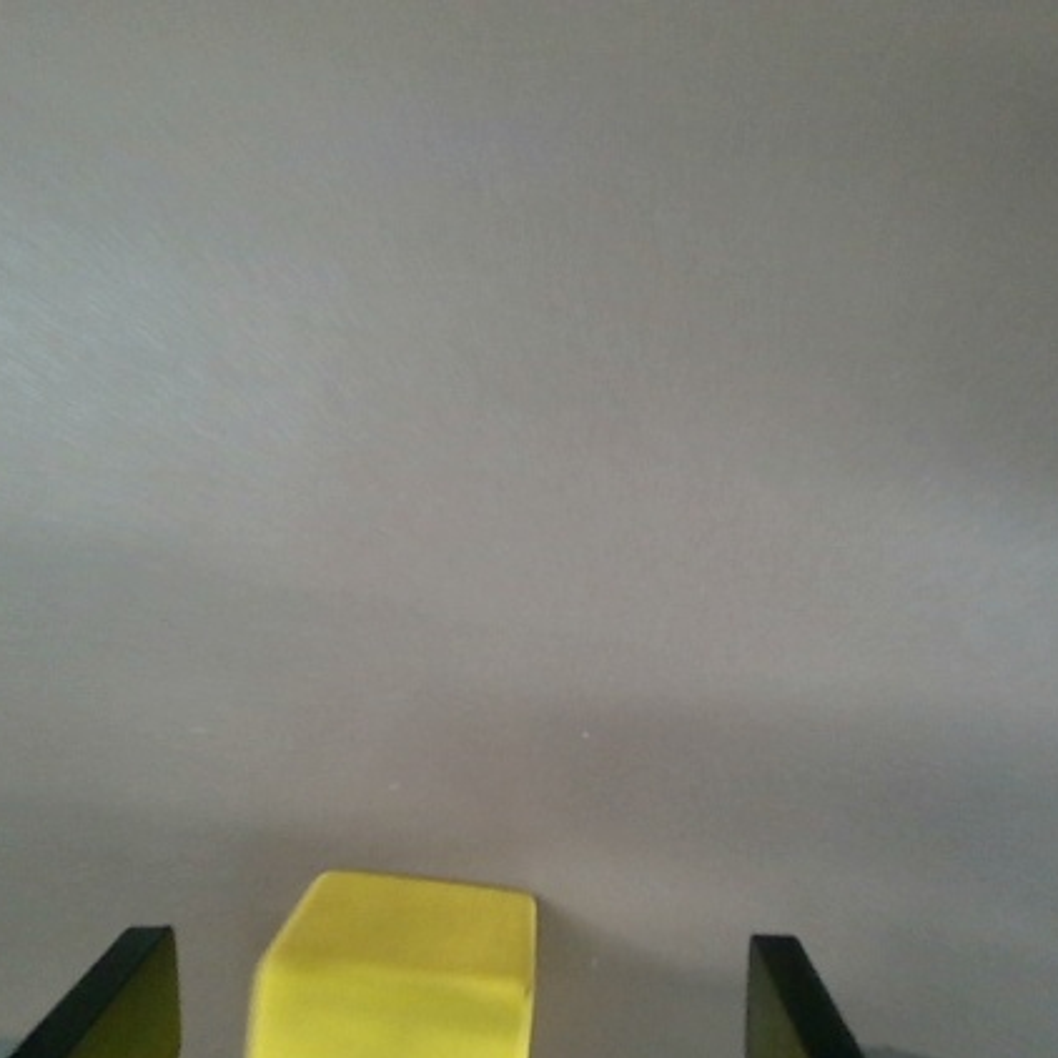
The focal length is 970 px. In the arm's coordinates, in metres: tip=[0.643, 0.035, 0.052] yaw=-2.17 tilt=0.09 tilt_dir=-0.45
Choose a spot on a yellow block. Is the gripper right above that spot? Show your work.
Yellow block: pixel (392, 1001)
Where the gripper would land: (487, 869)
Error right in the image ≈ -0.015 m
Error up in the image ≈ -0.010 m
Image right, in the arm's axes = (cos(yaw), sin(yaw)) = (cos(-2.17), sin(-2.17)) = (-0.564, -0.826)
Image up, in the arm's axes = (-sin(yaw), cos(yaw)) = (0.826, -0.564)
Move = error right × image right + error up × image up = -0.015 × (-0.564, -0.826) + (-0.010) × (0.826, -0.564) = (0.000, 0.018) m
Goal = tip + move = (0.643, 0.035) + (0.000, 0.018) = (0.643, 0.053) m
Length of the move = √(0.000² + 0.018²) = 0.018 m
Lined up (within 0.02 m)? 0.018 < 0.02, so yes
